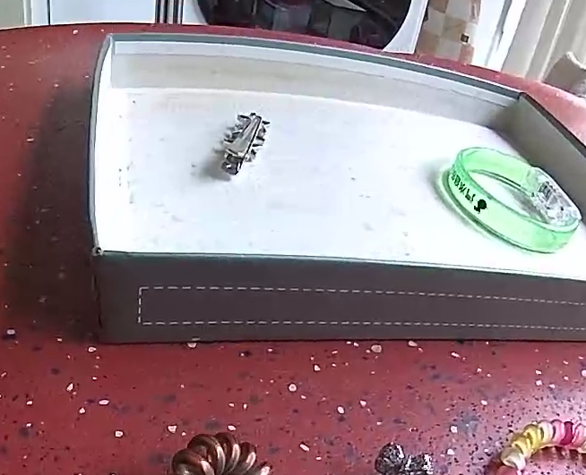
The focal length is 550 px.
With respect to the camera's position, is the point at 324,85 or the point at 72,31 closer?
the point at 324,85

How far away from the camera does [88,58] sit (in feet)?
1.18

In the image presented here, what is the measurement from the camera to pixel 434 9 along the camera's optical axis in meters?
1.33

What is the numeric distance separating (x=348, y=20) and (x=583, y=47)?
54.8 centimetres

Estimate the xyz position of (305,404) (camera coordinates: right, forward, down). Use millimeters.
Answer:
(4, 161, 50)

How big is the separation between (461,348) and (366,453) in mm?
66

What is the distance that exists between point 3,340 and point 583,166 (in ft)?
1.12

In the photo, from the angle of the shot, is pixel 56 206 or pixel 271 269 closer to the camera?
pixel 271 269

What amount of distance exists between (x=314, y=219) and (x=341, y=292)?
70 millimetres

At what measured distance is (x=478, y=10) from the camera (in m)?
1.36

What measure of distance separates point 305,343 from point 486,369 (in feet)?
0.23

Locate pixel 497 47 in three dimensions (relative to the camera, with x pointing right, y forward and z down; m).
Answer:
(0.606, 1.488, -0.581)

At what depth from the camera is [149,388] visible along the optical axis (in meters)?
0.15

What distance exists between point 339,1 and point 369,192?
1106mm

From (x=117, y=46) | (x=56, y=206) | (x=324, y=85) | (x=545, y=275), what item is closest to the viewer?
(x=545, y=275)

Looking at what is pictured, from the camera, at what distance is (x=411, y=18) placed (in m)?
1.29

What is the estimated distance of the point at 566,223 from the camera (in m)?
0.28

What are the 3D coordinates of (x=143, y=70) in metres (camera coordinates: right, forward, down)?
(-0.083, 0.315, -0.104)

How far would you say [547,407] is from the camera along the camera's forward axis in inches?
7.29

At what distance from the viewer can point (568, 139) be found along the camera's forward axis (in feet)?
1.12

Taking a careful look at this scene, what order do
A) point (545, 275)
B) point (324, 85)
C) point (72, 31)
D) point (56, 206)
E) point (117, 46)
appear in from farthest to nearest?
point (72, 31), point (324, 85), point (117, 46), point (56, 206), point (545, 275)

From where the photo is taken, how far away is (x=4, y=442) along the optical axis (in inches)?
5.05

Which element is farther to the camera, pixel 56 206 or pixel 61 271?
pixel 56 206
